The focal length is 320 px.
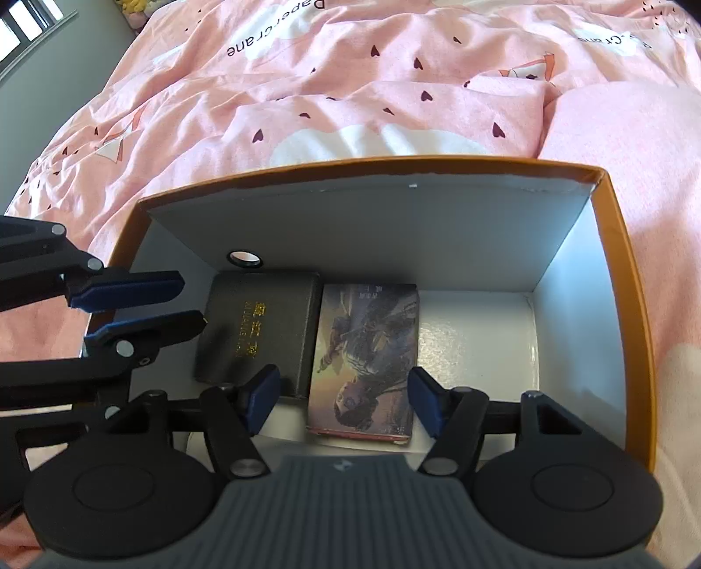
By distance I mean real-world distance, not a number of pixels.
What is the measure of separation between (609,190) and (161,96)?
1.550 ft

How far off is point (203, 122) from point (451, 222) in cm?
27.0

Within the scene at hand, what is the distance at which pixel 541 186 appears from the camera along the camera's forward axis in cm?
9.9

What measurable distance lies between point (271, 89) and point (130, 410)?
311 millimetres

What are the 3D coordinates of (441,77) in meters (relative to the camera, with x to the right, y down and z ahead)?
(0.085, -0.194, 0.235)

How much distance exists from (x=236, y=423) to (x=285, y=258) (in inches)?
4.62

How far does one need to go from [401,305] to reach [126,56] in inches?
30.69

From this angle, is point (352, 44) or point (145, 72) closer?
point (352, 44)

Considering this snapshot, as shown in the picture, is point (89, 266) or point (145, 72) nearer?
point (89, 266)

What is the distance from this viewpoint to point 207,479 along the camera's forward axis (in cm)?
5.1

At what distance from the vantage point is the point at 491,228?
12.8 centimetres

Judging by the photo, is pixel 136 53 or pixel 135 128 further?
pixel 136 53

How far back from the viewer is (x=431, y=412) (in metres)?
0.09

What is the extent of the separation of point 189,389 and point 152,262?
8.2cm

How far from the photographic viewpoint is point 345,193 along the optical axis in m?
0.12

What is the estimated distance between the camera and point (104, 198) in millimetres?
268

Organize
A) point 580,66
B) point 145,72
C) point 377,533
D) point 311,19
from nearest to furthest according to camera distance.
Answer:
point 377,533, point 580,66, point 311,19, point 145,72

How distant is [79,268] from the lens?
0.11 m

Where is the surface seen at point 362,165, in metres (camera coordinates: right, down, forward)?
(0.006, -0.046, 0.109)

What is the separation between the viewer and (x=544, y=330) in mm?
155

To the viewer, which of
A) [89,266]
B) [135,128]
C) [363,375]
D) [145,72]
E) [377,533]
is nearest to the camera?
[377,533]

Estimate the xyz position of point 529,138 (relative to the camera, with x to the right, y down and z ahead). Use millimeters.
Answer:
(134, -115, 192)

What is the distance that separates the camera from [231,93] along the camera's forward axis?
0.29 metres
